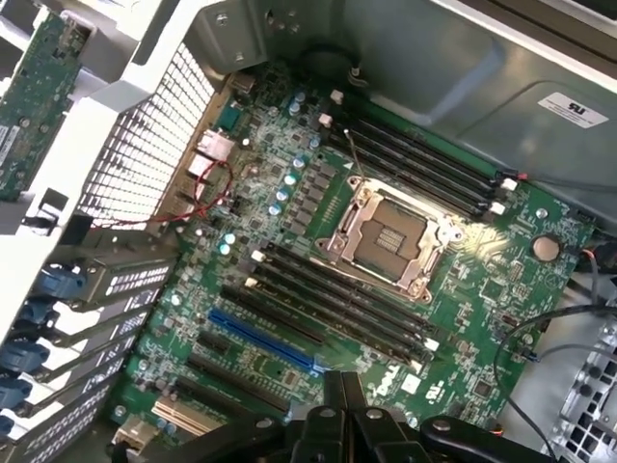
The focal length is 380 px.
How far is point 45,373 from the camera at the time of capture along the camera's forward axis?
195mm

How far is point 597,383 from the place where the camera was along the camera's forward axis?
0.999 feet

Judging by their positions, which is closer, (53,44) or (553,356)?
(53,44)

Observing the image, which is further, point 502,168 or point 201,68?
point 502,168

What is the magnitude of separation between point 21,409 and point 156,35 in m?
0.198

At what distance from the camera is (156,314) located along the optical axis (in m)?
0.304

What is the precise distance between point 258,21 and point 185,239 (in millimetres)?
170

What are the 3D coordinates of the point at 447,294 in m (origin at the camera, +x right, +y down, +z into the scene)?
(0.111, 0.047, 0.301)

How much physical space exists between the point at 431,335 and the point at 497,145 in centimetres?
15.1

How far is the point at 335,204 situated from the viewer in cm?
30.2

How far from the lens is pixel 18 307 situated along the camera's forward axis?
15.3 cm

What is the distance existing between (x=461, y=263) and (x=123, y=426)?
289mm

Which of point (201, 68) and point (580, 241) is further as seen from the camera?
point (580, 241)

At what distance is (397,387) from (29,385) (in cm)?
24.4

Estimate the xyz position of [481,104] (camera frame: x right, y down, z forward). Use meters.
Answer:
(0.107, -0.081, 0.232)

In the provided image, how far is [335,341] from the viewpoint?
30.1cm

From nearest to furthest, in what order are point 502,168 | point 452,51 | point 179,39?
1. point 179,39
2. point 452,51
3. point 502,168

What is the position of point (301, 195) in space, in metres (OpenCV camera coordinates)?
(-0.005, -0.032, 0.302)

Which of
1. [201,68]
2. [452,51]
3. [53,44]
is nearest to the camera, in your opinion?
[452,51]

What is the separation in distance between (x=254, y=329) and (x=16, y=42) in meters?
0.287

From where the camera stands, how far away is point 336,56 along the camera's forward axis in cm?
25.7

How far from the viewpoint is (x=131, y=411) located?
0.303 meters

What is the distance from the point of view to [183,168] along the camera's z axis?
0.277 metres
